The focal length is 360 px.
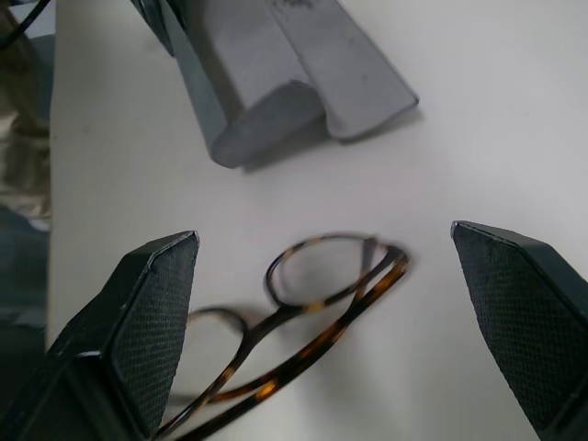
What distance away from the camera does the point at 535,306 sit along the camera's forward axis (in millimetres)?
68

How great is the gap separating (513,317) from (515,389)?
0.015 meters

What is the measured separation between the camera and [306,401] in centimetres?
14.2

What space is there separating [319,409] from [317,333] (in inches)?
1.18

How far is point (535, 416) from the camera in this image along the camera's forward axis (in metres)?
0.068

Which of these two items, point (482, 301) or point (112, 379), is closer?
point (112, 379)

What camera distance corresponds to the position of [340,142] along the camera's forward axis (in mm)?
211

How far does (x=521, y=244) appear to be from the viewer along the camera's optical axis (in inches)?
2.98

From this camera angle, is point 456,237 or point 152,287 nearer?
point 152,287

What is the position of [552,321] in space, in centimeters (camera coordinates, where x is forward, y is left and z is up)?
(6.4, -4.6, -1.8)

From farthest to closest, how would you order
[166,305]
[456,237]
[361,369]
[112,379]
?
[361,369] → [456,237] → [166,305] → [112,379]

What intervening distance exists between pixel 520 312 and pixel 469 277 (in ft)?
0.070

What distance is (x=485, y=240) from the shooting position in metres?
0.086

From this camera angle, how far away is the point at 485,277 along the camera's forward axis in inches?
3.39

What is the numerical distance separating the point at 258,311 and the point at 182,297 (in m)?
0.081

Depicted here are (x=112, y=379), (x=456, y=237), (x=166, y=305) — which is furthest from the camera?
(x=456, y=237)

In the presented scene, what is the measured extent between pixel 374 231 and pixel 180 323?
0.119m

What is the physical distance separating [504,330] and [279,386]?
96 mm

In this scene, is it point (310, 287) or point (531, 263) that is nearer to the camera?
point (531, 263)

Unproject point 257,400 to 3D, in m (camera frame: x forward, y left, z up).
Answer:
(0.144, 0.013, -0.072)

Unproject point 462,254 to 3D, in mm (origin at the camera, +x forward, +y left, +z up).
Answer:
(98, -47, -9)

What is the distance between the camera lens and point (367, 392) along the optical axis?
0.459 feet

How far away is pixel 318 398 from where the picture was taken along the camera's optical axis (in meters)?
0.142
